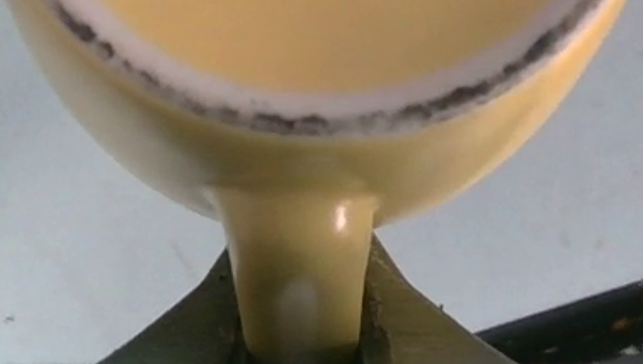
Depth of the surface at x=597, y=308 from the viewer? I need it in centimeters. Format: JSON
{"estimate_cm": 37.4}

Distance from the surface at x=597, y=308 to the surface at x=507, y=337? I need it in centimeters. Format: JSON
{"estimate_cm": 5.7}

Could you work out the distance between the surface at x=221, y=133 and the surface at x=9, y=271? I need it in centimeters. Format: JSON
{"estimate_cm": 22.9}

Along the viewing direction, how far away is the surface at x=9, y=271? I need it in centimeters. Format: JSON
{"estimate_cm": 26.3}

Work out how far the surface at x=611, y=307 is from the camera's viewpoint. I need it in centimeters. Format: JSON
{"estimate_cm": 37.8}

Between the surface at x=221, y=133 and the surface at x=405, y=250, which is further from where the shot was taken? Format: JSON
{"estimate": "surface at x=405, y=250"}

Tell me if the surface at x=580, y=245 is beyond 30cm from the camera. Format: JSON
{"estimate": true}

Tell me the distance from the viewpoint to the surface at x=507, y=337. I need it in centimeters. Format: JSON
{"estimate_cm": 35.2}

